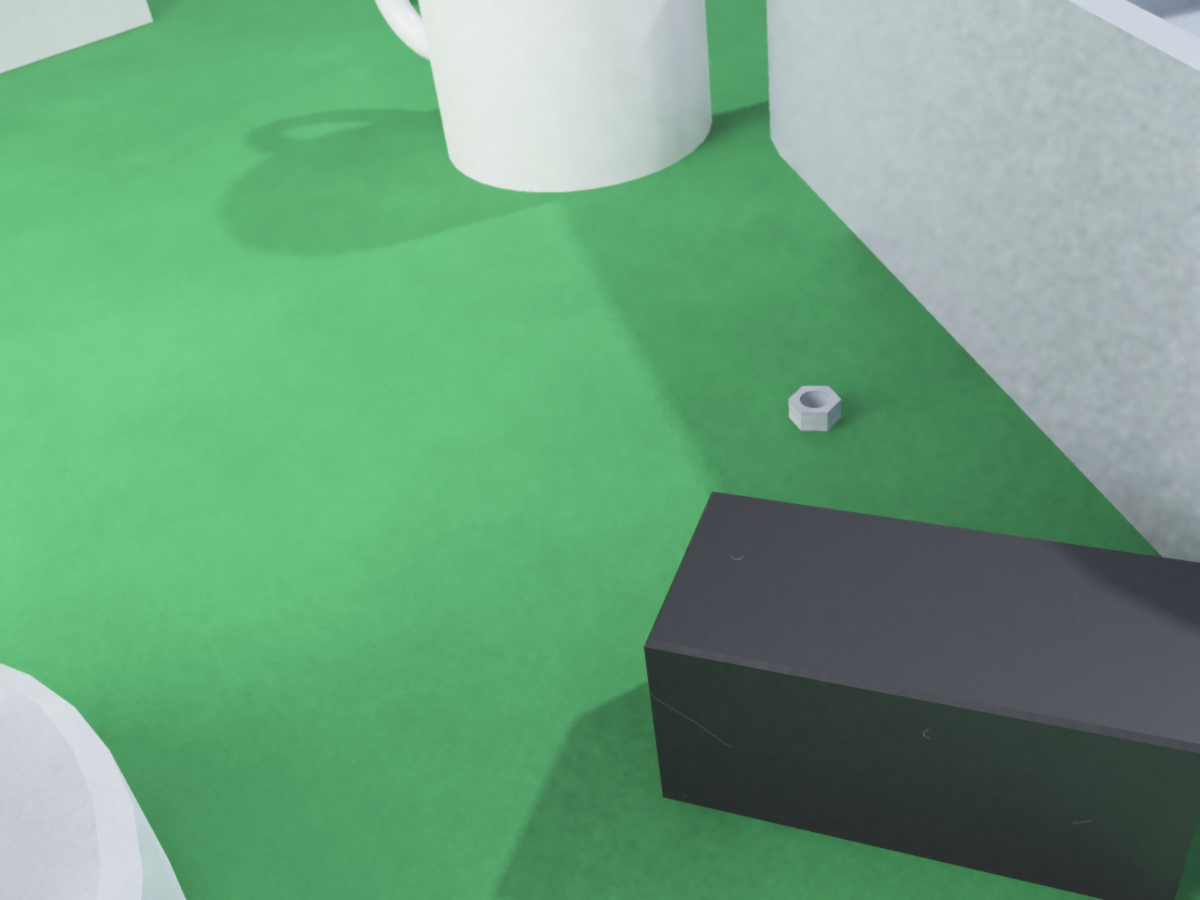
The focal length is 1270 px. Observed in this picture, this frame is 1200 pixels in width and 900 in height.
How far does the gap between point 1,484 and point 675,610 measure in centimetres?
18.1

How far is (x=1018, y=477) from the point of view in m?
0.253

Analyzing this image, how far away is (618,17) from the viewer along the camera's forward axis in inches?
13.61

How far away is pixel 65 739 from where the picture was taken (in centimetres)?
17.9

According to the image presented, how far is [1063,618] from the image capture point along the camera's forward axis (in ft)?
0.574

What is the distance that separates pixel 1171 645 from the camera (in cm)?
16.9

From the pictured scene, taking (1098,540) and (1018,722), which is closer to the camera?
(1018,722)

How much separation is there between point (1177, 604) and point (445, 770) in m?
0.116

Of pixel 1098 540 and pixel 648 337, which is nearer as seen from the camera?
pixel 1098 540

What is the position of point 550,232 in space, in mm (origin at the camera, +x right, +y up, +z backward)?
(-14, 61, -355)

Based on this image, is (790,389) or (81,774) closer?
(81,774)

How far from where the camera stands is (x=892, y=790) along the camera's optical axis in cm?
18.1

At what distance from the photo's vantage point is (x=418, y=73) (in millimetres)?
461

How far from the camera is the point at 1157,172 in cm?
20.5

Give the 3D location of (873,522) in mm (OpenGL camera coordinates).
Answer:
(42, -11, -194)

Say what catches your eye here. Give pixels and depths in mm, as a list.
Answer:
- nut (814, 408): 270 mm

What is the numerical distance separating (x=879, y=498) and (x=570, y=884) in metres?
0.102

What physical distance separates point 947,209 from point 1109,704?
0.146 meters
